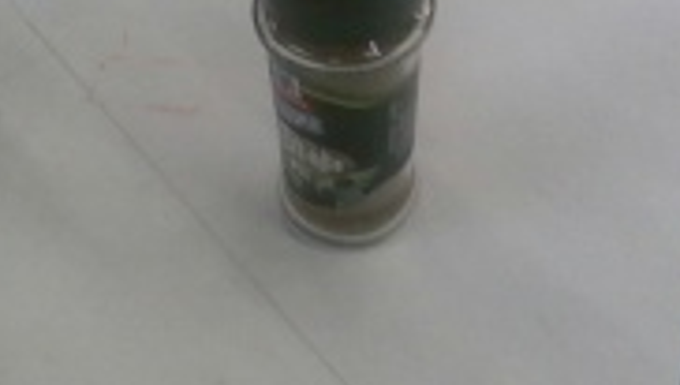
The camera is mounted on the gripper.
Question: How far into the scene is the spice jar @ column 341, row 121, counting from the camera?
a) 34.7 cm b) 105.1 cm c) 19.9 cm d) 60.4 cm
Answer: c)

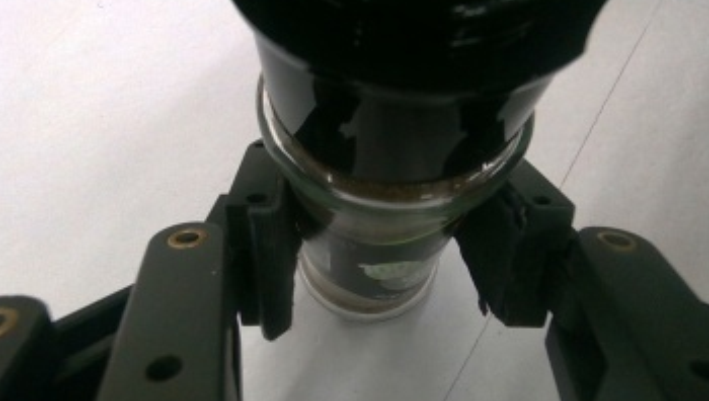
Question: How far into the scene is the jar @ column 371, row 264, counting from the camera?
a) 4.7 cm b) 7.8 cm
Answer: b)

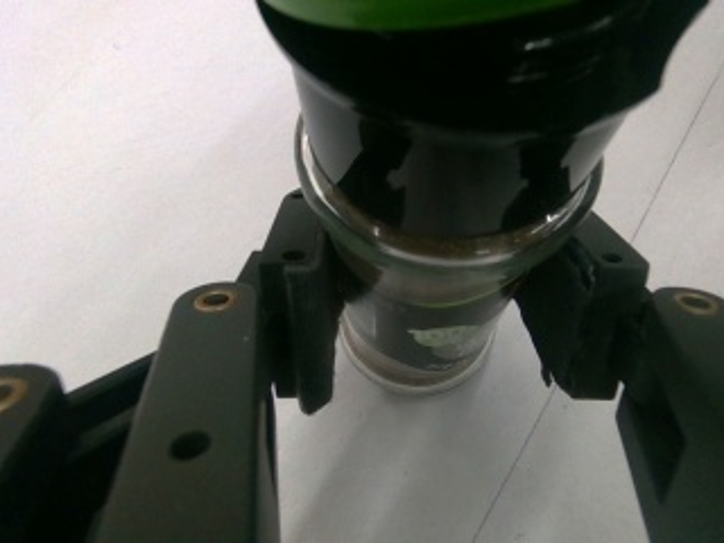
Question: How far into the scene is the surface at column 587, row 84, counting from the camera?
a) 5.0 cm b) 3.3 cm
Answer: b)

